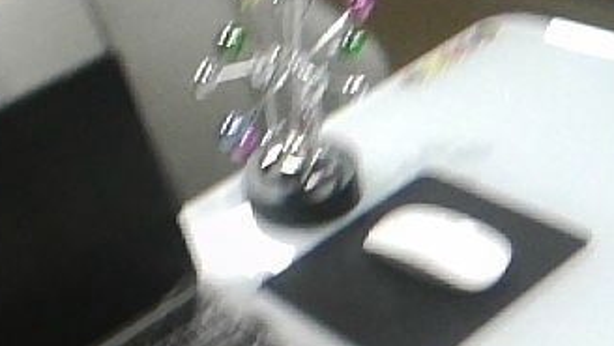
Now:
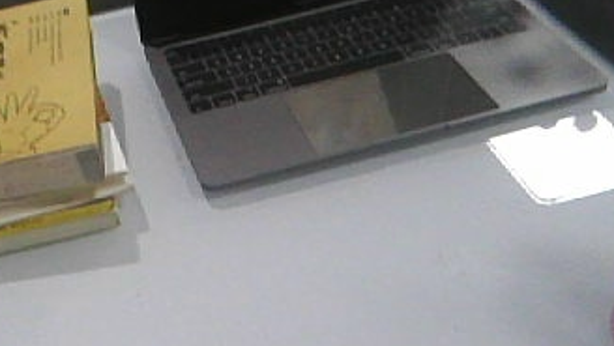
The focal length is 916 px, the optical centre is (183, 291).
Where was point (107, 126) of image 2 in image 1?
out of view
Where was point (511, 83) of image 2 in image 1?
out of view
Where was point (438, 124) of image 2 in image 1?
out of view
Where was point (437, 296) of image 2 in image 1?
out of view
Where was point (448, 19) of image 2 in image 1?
out of view
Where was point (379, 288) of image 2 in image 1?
out of view
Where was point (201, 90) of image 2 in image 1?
out of view
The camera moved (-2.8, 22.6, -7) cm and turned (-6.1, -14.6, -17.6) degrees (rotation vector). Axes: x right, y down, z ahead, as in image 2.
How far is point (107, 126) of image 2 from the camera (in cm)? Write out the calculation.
Match in image 1: out of view, so can't triangulate
Depth ≈ 65.4 cm
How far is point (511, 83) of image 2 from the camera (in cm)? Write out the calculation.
Match in image 1: out of view, so can't triangulate
Depth ≈ 67.7 cm
